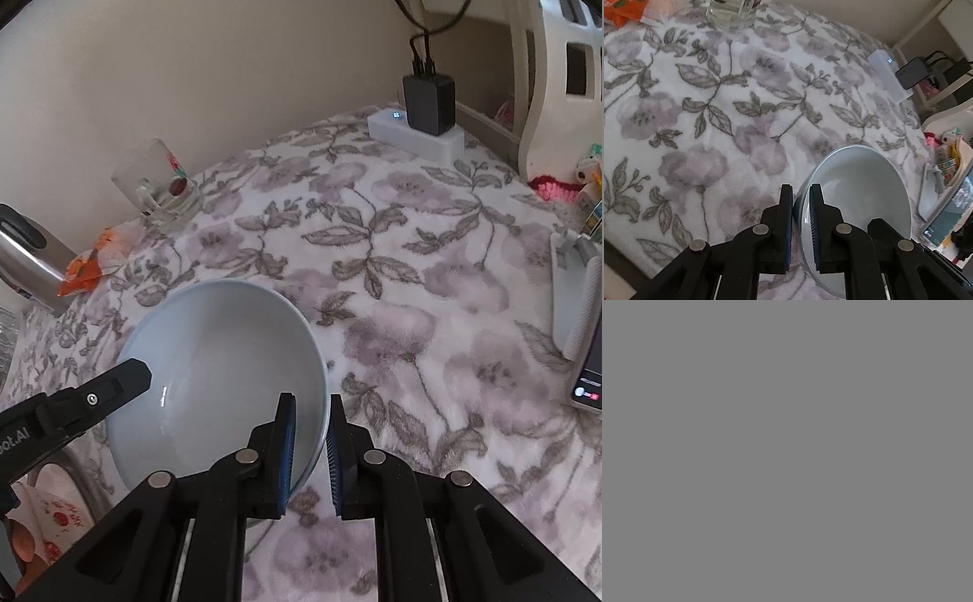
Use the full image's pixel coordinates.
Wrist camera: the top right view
Question: When you look at this picture and think about how far things are from the camera, which would you say is nearer, the pale blue bowl at (860, 192) or the floral tablecloth at (673, 95)?
Answer: the pale blue bowl

Question: Who is nearer to the camera, the point at (896, 177) or the point at (849, 37)?
Answer: the point at (896, 177)

Question: please estimate depth for the point at (729, 211)
Roughly is fine.
Answer: 18 cm

Question: What's the straight distance from the pale blue bowl at (860, 192) over to the floral tablecloth at (673, 95)? Roughly is fine.
Answer: 22 cm

Question: Which one is more distant from the lens: the point at (897, 27) or the point at (833, 287)?
Answer: the point at (897, 27)

